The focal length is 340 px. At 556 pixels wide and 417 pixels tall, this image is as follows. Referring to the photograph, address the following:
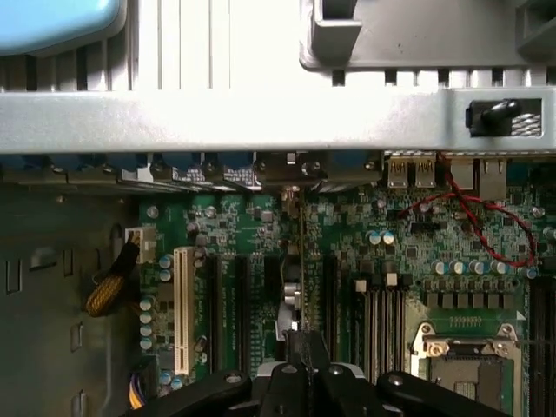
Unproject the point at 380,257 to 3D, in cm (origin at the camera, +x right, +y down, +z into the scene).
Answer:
(7.3, 3.2, 24.1)

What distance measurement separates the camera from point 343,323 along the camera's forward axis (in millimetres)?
242

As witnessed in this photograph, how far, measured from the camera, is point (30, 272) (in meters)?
0.154

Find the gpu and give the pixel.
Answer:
(301, 260)

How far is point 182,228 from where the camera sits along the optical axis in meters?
0.245

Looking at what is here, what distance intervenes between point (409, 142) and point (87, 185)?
0.125 meters

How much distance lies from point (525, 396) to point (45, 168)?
0.321 m

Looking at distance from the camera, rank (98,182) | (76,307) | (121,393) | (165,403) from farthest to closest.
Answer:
(121,393) > (76,307) > (98,182) > (165,403)

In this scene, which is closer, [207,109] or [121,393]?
[207,109]

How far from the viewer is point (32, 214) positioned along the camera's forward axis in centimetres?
15.4

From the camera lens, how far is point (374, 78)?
25.8cm

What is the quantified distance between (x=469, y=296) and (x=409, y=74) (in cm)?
16.8

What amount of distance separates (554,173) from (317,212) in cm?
16.2

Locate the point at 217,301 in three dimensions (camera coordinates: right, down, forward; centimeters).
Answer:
(-4.3, 6.3, 24.4)

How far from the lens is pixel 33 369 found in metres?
0.155

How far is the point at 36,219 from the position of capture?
0.157 meters

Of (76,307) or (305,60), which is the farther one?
(305,60)

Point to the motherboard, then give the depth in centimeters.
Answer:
(408, 260), 24.0 centimeters

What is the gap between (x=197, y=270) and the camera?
24.3 cm
